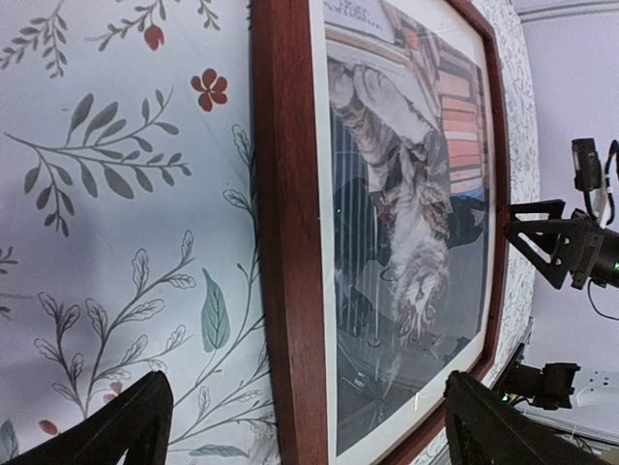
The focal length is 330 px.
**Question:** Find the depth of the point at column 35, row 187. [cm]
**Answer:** around 8.0 centimetres

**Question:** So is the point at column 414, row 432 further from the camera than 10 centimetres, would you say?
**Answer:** yes

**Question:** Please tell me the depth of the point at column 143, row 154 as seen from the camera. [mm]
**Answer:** around 105 millimetres

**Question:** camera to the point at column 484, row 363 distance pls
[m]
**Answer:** around 0.364 metres

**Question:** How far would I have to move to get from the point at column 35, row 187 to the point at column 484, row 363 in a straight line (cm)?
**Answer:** around 46.7 centimetres

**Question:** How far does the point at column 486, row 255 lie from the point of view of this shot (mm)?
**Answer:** around 334 millimetres

